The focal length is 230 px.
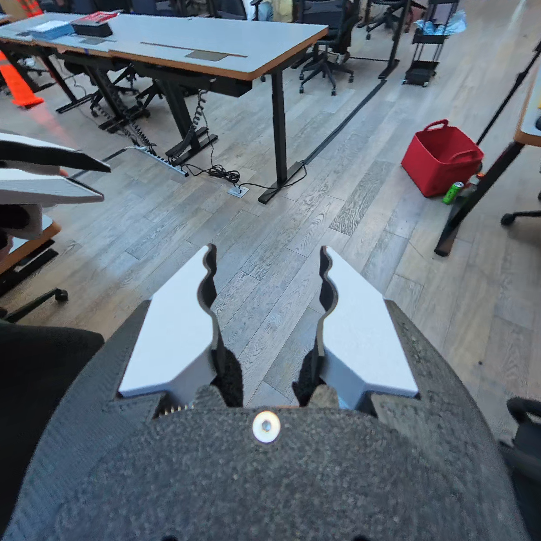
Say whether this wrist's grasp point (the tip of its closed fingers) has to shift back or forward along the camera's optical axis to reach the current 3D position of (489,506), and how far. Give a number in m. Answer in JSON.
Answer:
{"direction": "back", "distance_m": 0.110}

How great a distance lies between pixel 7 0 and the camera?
15.980ft

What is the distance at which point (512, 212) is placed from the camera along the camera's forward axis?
1.516m

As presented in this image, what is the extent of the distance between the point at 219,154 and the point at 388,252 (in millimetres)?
1783

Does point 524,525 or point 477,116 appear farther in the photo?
point 477,116

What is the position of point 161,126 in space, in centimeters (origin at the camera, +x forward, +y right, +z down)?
(263.7, -127.2, -167.8)

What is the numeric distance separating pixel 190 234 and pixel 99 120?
2550mm

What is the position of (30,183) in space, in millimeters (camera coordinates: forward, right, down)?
(159, -169, -61)

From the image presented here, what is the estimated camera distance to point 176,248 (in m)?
1.620

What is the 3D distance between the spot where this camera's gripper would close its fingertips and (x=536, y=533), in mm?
867

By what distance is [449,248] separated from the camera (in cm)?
136.1

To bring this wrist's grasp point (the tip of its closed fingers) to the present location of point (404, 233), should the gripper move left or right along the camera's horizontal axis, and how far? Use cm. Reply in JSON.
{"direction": "right", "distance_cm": 89.0}

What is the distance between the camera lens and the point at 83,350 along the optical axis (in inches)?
10.07

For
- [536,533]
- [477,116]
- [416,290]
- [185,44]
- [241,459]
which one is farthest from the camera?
[477,116]

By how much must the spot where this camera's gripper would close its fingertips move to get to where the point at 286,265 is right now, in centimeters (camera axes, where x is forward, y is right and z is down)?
(131.0, 10.3, -1.8)

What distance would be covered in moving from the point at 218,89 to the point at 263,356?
1.468 m

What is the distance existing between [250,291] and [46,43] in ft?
8.692

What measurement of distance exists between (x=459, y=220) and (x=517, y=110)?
1829 millimetres

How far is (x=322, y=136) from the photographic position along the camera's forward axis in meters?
2.222

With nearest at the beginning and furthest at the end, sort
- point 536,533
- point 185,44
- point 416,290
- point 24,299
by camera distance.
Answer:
point 536,533, point 416,290, point 185,44, point 24,299

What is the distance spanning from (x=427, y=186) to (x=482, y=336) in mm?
1036

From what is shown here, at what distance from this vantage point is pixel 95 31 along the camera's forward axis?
1.725 metres

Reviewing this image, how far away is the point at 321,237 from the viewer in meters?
1.554

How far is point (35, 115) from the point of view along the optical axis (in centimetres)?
311.3

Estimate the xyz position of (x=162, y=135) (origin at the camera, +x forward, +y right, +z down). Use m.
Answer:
(2.514, -1.200, -1.490)

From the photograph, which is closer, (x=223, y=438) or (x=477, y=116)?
(x=223, y=438)
